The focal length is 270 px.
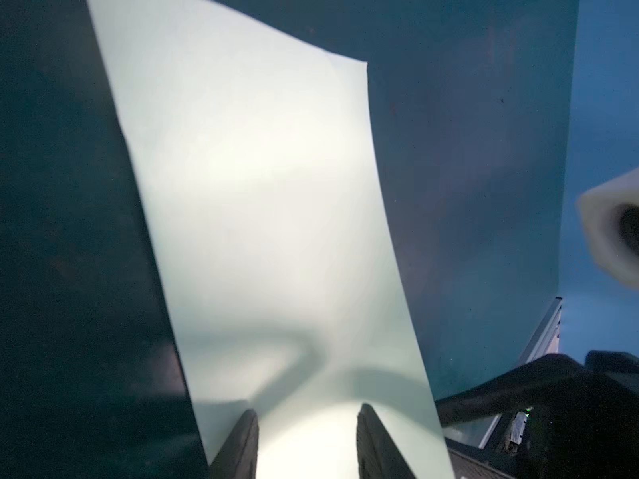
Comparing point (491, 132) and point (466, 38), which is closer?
point (466, 38)

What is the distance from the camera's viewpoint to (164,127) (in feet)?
0.229

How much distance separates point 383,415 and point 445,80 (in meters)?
0.184

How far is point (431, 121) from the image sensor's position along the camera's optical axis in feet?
0.527

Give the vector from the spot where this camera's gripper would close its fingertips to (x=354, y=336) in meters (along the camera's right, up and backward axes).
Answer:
(0.021, 0.013, -0.033)

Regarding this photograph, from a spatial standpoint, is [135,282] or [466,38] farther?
[466,38]

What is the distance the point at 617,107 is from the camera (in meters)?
0.394

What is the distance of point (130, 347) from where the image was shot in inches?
2.63

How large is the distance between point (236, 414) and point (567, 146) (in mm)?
563

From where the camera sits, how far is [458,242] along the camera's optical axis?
19.7cm

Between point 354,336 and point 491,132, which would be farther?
point 491,132

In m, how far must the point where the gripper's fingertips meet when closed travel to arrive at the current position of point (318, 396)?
0.022

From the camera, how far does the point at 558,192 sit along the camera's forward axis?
42.2cm

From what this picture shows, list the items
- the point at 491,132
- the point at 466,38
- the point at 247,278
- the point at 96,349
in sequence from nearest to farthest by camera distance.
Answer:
the point at 96,349 → the point at 247,278 → the point at 466,38 → the point at 491,132

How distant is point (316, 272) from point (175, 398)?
0.061m

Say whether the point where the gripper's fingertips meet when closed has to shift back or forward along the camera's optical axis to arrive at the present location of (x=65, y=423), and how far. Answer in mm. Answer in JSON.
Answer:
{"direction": "back", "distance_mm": 33}

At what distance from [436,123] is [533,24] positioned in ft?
0.678

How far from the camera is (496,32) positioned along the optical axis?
0.212m

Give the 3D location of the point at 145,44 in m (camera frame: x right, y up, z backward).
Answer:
(-0.043, 0.045, -0.066)

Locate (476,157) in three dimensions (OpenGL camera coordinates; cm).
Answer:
(11.5, 5.6, -20.7)

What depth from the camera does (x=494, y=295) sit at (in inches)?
10.28

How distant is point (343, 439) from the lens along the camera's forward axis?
4.88 inches

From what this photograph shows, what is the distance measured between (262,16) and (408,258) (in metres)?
0.122

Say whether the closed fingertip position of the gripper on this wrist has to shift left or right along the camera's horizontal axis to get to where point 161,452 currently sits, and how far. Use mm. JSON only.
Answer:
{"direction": "left", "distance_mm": 41}

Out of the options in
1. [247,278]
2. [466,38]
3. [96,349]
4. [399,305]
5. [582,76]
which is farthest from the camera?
[582,76]

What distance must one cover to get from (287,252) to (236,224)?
2.2 cm

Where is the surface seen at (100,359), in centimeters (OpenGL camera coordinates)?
(-5.4, -2.8, -6.2)
